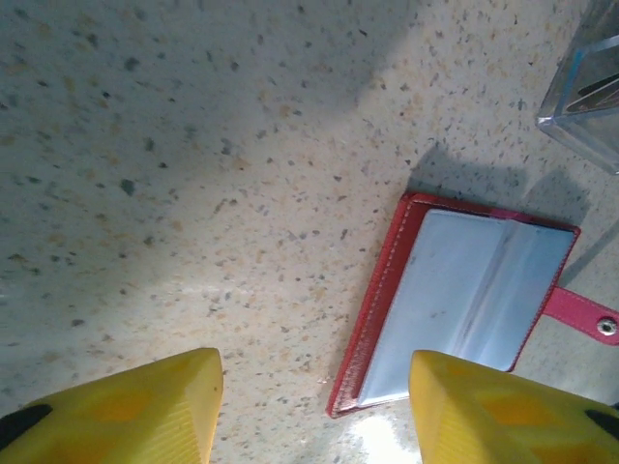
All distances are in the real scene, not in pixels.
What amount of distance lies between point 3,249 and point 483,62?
6.29 inches

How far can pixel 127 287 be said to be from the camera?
104 mm

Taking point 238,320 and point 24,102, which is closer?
point 24,102

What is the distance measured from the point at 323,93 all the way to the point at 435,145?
0.055m

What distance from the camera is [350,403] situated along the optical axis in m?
0.169

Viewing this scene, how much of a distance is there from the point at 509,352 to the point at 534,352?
70mm

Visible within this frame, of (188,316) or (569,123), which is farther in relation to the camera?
(569,123)

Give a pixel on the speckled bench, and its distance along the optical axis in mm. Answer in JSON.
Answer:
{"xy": [192, 145], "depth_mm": 98}

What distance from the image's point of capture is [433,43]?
0.407 ft

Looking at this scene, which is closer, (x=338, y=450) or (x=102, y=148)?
(x=102, y=148)

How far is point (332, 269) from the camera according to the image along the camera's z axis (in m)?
0.141

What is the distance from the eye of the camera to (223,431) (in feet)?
0.476

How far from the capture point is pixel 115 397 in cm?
7.0

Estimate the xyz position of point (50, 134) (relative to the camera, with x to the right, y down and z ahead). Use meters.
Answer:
(-0.057, -0.021, 0.082)

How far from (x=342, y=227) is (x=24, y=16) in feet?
0.329

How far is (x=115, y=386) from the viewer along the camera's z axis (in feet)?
0.232

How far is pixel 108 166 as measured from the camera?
90 millimetres

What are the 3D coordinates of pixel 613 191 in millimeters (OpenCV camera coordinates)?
(196, -26, 240)
